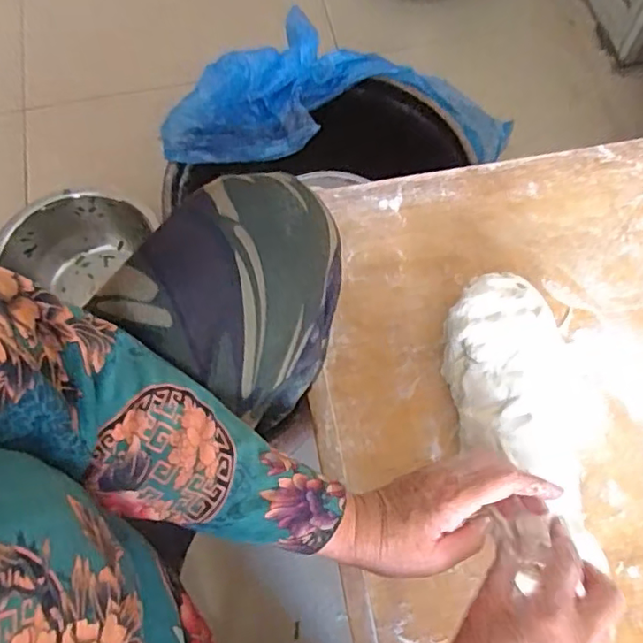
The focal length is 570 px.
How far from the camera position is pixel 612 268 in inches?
22.48

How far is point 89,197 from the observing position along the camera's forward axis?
2.973 ft

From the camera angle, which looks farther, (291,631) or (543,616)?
(291,631)

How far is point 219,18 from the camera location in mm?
1363

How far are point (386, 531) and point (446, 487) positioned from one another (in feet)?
0.170

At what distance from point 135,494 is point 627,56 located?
1.154 m

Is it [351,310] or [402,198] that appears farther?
[402,198]

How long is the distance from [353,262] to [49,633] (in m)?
0.427

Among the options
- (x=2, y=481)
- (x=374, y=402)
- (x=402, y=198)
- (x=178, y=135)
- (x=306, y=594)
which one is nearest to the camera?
(x=2, y=481)

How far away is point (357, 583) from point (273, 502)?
141 mm

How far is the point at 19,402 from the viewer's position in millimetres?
268

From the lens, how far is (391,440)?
1.623 ft

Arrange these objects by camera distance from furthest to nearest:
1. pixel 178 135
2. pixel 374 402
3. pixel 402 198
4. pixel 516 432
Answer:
pixel 178 135 → pixel 402 198 → pixel 374 402 → pixel 516 432

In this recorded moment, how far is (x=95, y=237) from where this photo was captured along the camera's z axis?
3.100 ft

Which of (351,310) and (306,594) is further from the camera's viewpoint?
(306,594)

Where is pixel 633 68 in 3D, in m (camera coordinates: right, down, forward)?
(0.603, -0.476, 1.132)

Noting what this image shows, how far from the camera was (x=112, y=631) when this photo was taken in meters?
0.271

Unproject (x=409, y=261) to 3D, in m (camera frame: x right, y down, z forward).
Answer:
(0.090, -0.056, 0.585)

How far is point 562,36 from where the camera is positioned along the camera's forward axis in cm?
116.6

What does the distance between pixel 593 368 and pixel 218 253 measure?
0.368m

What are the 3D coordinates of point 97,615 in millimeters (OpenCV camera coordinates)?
(-109, 146, 267)

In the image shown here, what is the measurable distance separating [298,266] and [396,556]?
0.206 metres

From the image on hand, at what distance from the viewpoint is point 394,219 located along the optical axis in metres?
0.610
